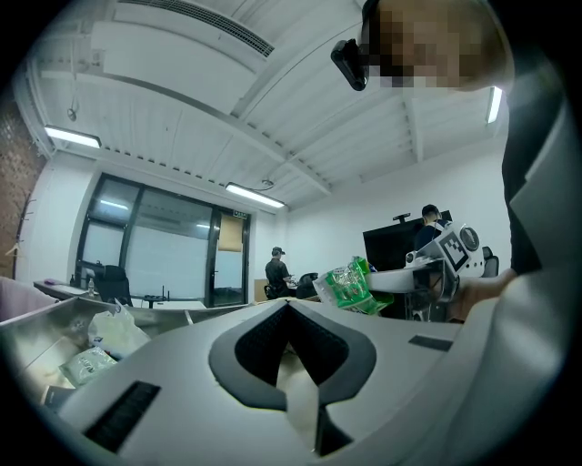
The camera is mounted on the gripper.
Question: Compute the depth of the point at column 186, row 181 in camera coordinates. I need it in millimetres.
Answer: 2226 millimetres

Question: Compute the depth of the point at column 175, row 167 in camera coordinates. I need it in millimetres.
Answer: 1998 millimetres

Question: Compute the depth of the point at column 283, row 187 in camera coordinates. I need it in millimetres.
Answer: 3067 millimetres

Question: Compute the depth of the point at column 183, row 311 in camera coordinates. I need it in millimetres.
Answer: 304 millimetres

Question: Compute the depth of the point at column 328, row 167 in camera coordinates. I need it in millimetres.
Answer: 2419 millimetres

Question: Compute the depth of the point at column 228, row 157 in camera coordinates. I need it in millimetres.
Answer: 2018 millimetres

